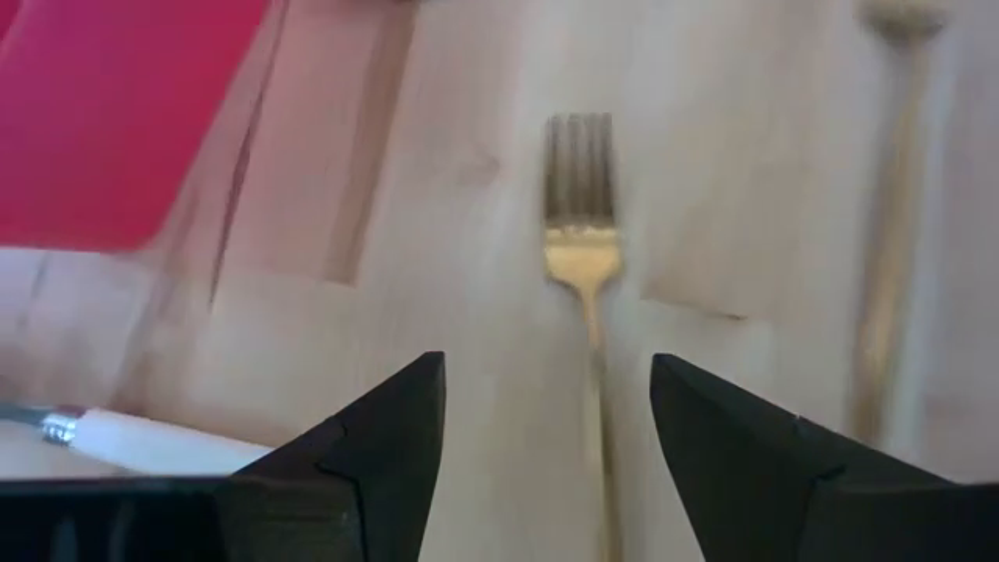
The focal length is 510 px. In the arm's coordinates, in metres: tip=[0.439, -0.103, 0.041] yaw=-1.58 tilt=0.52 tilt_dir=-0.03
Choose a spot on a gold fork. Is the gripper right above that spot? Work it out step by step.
Gold fork: at (581, 231)
Going straight down, the gripper lands at: (535, 373)
Gap right in the picture ≈ 0.015 m
Gap up in the picture ≈ 0.044 m
Picture right, in the arm's axes = (cos(yaw), sin(yaw)) = (cos(-1.58), sin(-1.58)) = (-0.009, -1.000)
Picture up, in the arm's axes = (-sin(yaw), cos(yaw)) = (1.000, -0.009)
Move = gap right · picture right + gap up · picture up = 0.015 · (-0.009, -1.000) + 0.044 · (1.000, -0.009) = (0.044, -0.015) m
Target = tip + move = (0.439, -0.103) + (0.044, -0.015) = (0.483, -0.118) m
Distance to move = √(0.044² + (-0.015)²) = 0.046 m
Lined up (within 0.02 m)? 0.046 ≥ 0.02, so no
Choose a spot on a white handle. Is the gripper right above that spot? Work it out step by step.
White handle: at (150, 447)
Going straight down, the gripper lands at: (535, 373)
Gap right in the picture ≈ -0.112 m
Gap up in the picture ≈ -0.021 m
Picture right, in the arm's axes = (cos(yaw), sin(yaw)) = (cos(-1.58), sin(-1.58)) = (-0.009, -1.000)
Picture up, in the arm's axes = (-sin(yaw), cos(yaw)) = (1.000, -0.009)
Move = gap right · picture right + gap up · picture up = -0.112 · (-0.009, -1.000) + (-0.021) · (1.000, -0.009) = (-0.020, 0.112) m
Target = tip + move = (0.439, -0.103) + (-0.020, 0.112) = (0.419, 0.009) m
Distance to move = √((-0.020)² + 0.112²) = 0.114 m
Lined up (within 0.02 m)? 0.114 ≥ 0.02, so no
